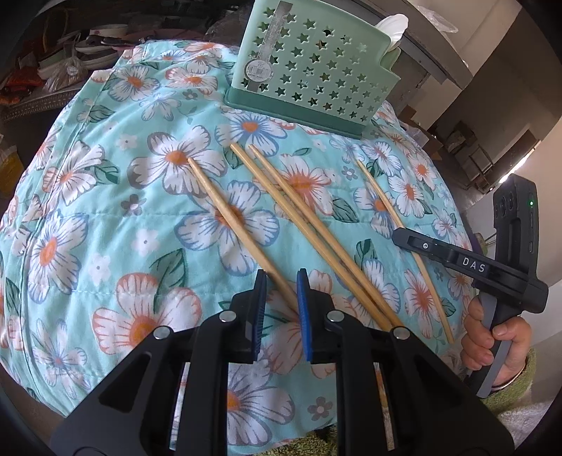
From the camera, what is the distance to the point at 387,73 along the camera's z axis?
17.3 cm

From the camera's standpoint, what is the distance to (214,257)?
4.82 inches

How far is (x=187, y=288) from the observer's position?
0.354 ft

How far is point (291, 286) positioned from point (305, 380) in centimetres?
6.2

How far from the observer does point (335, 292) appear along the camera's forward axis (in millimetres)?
141

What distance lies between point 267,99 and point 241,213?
0.138 metres

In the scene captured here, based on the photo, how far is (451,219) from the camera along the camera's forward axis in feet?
0.840

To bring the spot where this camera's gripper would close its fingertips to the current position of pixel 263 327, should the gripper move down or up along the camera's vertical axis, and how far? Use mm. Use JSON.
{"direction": "down", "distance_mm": 25}

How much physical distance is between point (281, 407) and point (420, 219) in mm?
245

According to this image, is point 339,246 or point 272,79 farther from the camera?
point 272,79

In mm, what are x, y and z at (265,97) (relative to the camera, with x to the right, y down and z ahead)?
(-18, -133, 200)

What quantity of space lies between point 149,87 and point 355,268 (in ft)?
0.901

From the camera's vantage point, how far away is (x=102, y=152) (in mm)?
117

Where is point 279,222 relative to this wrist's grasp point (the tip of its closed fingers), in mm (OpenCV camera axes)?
(-2, -35, 22)

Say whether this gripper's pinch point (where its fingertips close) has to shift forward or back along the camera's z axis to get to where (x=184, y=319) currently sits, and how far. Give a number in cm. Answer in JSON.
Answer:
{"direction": "back", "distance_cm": 3.2}

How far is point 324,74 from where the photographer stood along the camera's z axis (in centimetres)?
17.8

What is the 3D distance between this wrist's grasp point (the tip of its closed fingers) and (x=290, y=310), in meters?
0.020

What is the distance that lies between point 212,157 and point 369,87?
0.603ft

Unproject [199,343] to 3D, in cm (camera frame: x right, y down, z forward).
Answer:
(-2.7, 3.9, 5.8)

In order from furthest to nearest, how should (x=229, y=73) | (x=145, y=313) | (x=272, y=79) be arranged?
(x=229, y=73) > (x=272, y=79) > (x=145, y=313)

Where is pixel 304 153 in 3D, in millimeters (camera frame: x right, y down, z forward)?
(21, -65, 194)

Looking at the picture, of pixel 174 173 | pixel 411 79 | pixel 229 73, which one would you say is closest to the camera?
pixel 174 173

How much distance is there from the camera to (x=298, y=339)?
115mm

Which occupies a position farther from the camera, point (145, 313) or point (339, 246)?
point (339, 246)

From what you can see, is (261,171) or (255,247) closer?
(255,247)

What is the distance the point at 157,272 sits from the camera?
0.341 feet

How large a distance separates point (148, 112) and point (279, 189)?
136 millimetres
